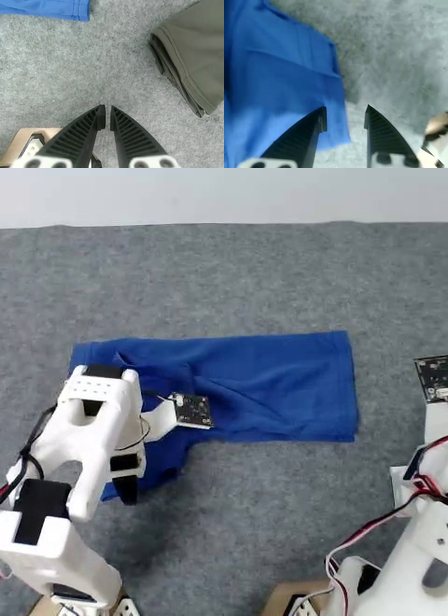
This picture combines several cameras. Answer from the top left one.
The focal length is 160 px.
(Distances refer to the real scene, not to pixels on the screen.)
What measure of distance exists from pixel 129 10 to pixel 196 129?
0.23 metres

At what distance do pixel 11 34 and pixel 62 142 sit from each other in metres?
0.19

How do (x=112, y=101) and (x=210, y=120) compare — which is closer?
(x=112, y=101)

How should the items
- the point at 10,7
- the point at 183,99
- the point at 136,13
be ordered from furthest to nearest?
the point at 183,99 → the point at 136,13 → the point at 10,7

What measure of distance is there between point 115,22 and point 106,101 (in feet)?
0.39

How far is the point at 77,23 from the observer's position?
22.2 cm

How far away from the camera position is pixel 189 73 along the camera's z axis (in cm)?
23.5

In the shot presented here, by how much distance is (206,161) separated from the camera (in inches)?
11.72

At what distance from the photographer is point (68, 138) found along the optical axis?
93mm

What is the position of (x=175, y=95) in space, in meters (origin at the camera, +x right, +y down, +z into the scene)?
(0.101, 0.019, 0.266)

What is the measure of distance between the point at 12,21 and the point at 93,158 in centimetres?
23.1

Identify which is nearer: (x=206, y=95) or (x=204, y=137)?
(x=206, y=95)

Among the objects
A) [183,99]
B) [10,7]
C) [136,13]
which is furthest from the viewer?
[183,99]

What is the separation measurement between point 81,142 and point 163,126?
21.1 cm

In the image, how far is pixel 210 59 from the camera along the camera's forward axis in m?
0.24

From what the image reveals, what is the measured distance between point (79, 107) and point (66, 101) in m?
0.02

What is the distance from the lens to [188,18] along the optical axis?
0.757 feet

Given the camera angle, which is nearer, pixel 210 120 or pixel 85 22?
pixel 85 22

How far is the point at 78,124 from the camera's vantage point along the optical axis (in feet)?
0.35

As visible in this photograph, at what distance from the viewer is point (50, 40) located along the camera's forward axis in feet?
0.72

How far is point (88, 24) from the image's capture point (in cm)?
22.5

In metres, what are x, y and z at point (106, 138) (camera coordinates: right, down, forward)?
(-0.014, 0.089, 0.257)

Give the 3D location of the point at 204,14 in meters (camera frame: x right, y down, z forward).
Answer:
(0.133, -0.104, 0.236)
